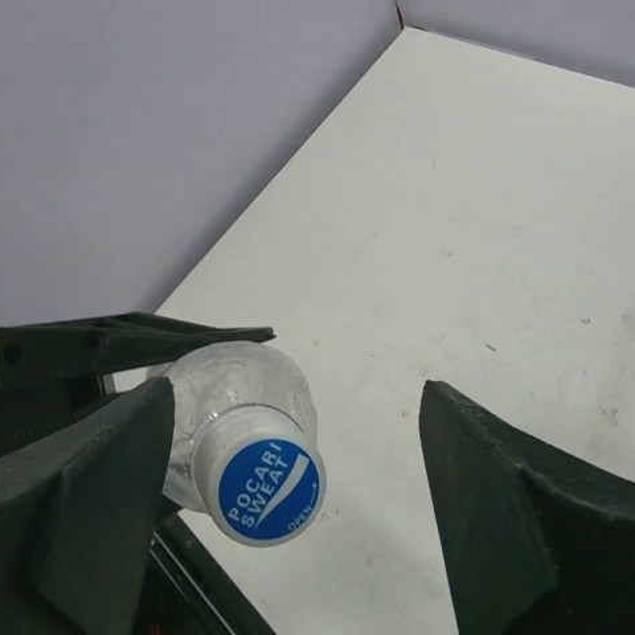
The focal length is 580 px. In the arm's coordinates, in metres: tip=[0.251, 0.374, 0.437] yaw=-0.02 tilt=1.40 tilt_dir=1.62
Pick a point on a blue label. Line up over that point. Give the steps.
Blue label: at (270, 476)
Spot straight below the gripper: (489, 561)
Error right in the image ≈ -0.004 m
Error up in the image ≈ -0.024 m (as if seen from straight overhead; perspective puts the point's pixel above the landing spot)
Image right, in the arm's axes = (cos(yaw), sin(yaw)) = (cos(-0.02), sin(-0.02)) = (1.000, -0.020)
Image up, in the arm's axes = (-sin(yaw), cos(yaw)) = (0.020, 1.000)
Move = error right × image right + error up × image up = -0.004 × (1.000, -0.020) + (-0.024) × (0.020, 1.000) = (-0.004, -0.024) m
Target = tip + move = (0.251, 0.374) + (-0.004, -0.024) = (0.247, 0.350) m
Length of the move = √((-0.004)² + (-0.024)²) = 0.024 m
Lined up to begin with (within 0.02 m)? 0.024 ≥ 0.02, so no
